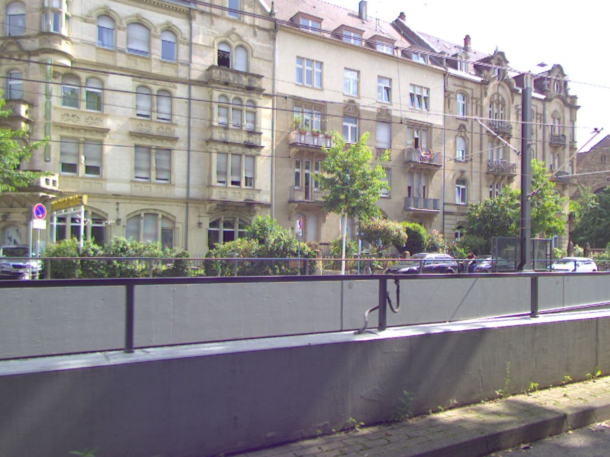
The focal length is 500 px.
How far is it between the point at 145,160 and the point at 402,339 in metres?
20.7

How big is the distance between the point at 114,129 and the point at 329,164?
13.0 meters

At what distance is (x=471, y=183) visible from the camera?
1727 inches

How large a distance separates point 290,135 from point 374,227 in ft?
27.6

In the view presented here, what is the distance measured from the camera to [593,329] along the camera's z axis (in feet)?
17.8

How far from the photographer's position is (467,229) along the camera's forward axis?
38988 mm

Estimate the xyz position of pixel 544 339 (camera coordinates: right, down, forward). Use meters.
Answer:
(2.39, 1.07, 4.95)

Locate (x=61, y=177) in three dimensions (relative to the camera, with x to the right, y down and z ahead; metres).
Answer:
(-13.19, -2.66, 27.06)

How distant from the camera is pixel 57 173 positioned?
88.2 ft

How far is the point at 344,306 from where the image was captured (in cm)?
1333

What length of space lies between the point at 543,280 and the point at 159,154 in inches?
869

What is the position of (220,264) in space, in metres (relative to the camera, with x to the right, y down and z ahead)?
(-4.32, 1.78, 25.36)

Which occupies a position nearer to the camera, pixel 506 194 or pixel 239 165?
pixel 239 165

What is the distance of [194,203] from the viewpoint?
30740 mm

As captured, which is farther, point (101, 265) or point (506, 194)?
point (506, 194)

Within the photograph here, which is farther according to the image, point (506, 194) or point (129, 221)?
point (506, 194)

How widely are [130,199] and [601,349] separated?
89.0ft

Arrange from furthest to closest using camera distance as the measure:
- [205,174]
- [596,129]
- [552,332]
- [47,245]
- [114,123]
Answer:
[205,174]
[114,123]
[47,245]
[596,129]
[552,332]

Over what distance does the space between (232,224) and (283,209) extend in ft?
17.5

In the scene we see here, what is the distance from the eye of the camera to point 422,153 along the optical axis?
4067cm

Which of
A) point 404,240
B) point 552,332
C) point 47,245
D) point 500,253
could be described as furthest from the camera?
point 404,240

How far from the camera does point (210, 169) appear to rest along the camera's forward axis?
100.0 feet

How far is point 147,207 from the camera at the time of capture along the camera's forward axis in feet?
96.5
